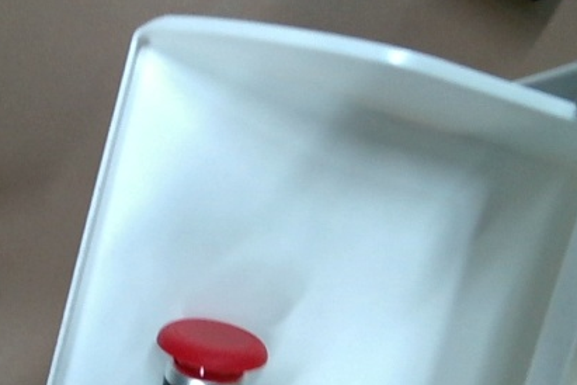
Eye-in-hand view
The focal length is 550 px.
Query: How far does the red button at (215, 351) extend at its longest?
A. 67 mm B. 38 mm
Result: B
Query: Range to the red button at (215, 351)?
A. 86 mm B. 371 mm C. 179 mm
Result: C
